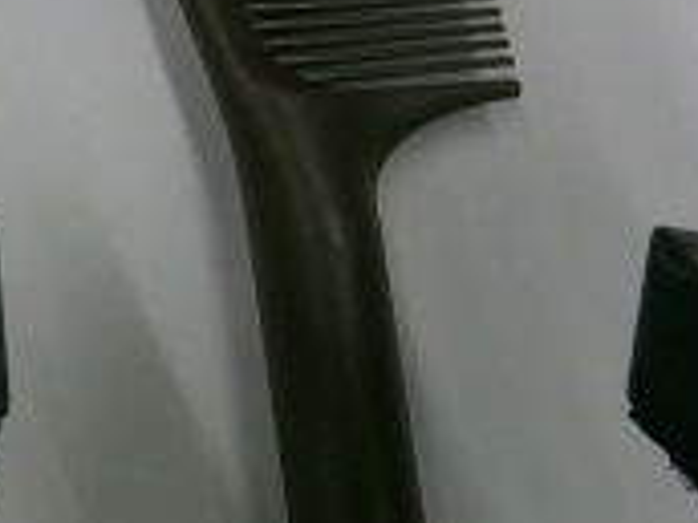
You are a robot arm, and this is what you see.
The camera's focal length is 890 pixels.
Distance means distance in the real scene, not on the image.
Operator: Give an estimate of the distance between the spot at pixel (683, 58) and the spot at pixel (375, 58). A rough figure will do.
Robot: about 2 in
Operator: How far away from the viewer does the dark comb at pixel (330, 147) sit? A rough figure will do.
Robot: about 5 in
Operator: What is the depth separation between the spot at pixel (647, 423) and the spot at pixel (683, 58), the farther of the two? A rough figure will do.
Robot: about 2 in
Operator: From where this photo was taken, how far away is the spot at pixel (403, 415)? A rough figure will do.
Robot: about 5 in
Operator: What's nearer the camera in this picture, the spot at pixel (590, 265) or the spot at pixel (196, 46)?
Robot: the spot at pixel (196, 46)
Operator: Compute the depth of the spot at pixel (375, 58) in camera coordinates. A rough figure will do.
Robot: about 5 in
